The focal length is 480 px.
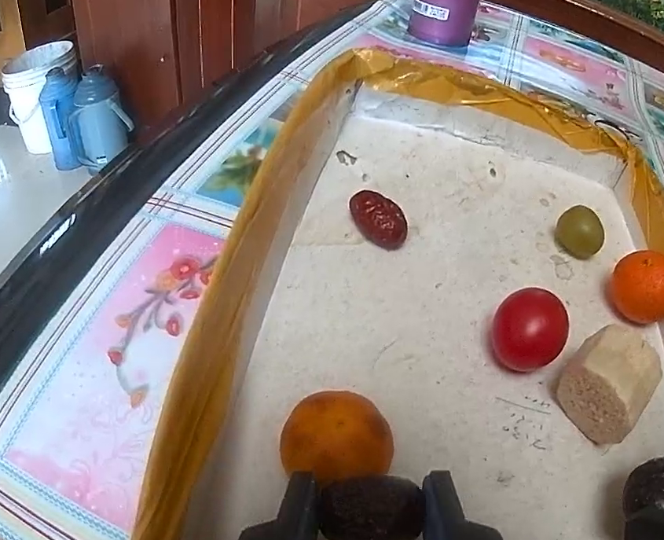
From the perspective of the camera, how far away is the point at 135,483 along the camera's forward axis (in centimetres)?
13.3

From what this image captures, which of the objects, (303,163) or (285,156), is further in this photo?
(303,163)

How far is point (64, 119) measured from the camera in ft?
4.428

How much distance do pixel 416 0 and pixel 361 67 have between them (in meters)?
0.228

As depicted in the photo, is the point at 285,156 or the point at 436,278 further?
the point at 436,278

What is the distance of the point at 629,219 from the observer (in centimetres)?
24.5

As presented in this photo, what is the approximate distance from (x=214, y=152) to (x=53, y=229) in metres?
0.093

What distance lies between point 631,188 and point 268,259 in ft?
0.713

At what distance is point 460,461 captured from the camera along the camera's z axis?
0.144 metres

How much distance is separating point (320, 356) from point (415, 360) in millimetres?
34

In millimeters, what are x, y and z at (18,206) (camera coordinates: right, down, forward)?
(-1062, -266, 1392)

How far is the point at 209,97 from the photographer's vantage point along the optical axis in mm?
298

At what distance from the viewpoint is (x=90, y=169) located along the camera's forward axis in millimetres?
1470

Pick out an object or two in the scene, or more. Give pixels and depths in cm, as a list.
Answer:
- orange (338, 438): 11.9 cm
- dark brown wrinkled date (372, 516): 10.2 cm
- red date (377, 219): 20.4 cm
- white foam tray (210, 324): 12.4 cm

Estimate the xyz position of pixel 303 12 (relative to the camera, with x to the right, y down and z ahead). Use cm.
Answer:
(-9.3, -76.1, 127.1)

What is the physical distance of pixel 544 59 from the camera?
0.448 meters

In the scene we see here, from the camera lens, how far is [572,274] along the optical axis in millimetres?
213

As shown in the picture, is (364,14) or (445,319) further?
(364,14)
